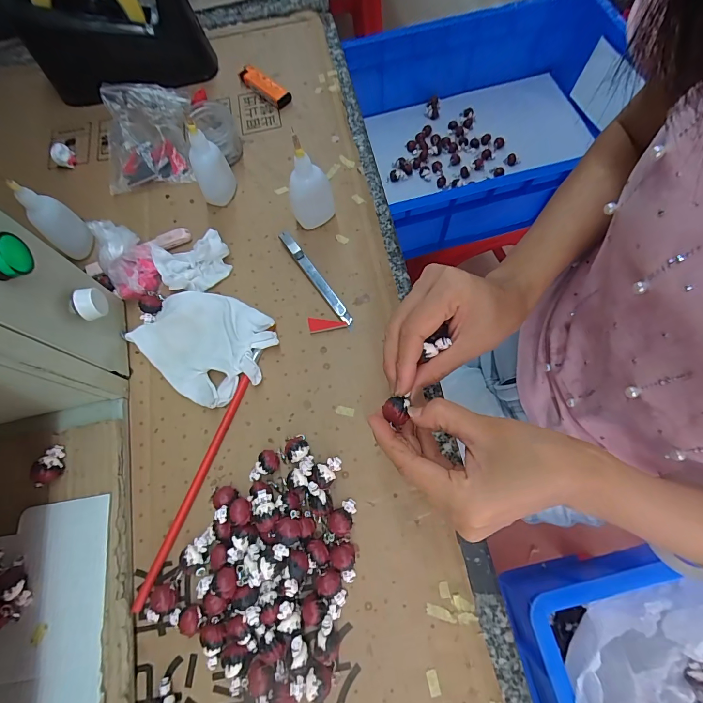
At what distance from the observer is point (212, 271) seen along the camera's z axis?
1.279 ft

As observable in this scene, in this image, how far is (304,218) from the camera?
393mm

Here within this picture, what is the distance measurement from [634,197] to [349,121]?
0.357 meters

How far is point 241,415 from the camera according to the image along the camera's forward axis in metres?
0.343

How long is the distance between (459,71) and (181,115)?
60.5 centimetres

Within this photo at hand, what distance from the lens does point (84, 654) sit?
0.272 meters

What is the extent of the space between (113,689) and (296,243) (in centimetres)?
39.3

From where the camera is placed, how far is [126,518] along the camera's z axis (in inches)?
12.08

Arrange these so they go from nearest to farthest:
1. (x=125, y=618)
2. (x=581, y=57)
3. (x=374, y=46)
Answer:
(x=125, y=618) → (x=374, y=46) → (x=581, y=57)

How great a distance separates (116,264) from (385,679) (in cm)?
43.7

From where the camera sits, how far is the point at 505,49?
0.764 meters

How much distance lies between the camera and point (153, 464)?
0.334m

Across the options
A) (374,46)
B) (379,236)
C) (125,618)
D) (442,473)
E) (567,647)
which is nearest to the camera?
(442,473)

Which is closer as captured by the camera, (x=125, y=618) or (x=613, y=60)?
(x=125, y=618)

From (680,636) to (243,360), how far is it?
0.539m

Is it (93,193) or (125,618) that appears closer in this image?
(125,618)

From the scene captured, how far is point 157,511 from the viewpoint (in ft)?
1.052

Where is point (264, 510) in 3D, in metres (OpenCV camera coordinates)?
(-0.067, 0.122, 0.286)

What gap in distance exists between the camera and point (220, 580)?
0.905ft

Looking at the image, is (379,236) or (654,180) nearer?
(654,180)

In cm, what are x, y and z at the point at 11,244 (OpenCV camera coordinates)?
(-22.4, -7.1, 24.4)

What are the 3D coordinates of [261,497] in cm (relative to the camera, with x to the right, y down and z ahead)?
(-7.1, 11.6, 29.3)

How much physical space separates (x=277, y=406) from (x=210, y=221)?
0.233 metres
